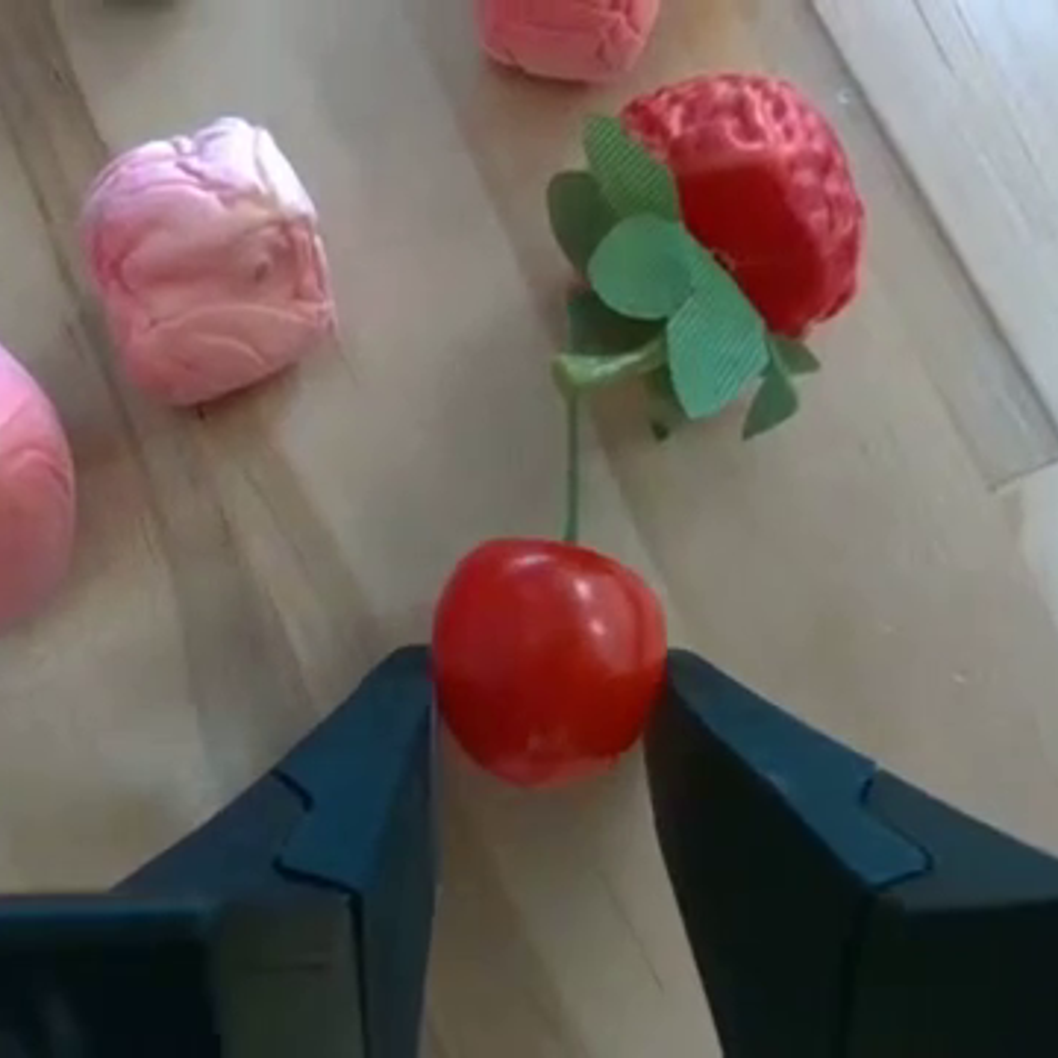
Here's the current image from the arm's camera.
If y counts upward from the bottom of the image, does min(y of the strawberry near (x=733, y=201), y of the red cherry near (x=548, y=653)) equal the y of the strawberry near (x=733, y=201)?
no
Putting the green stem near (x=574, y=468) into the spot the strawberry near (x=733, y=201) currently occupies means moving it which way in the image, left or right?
right
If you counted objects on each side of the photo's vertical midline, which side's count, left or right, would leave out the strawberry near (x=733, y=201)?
left
